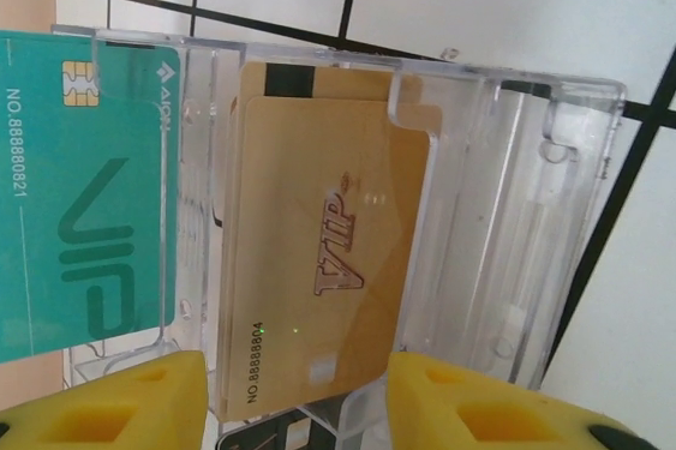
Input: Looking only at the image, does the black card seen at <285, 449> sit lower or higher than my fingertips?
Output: lower
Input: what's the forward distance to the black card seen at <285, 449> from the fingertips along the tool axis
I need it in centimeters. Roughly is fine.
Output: approximately 2 cm
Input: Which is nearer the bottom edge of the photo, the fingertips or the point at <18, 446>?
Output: the point at <18, 446>
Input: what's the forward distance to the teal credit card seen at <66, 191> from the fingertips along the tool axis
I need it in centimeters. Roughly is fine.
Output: approximately 4 cm
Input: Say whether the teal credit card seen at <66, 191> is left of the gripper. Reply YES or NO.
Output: YES
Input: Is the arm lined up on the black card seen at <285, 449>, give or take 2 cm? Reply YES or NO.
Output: NO
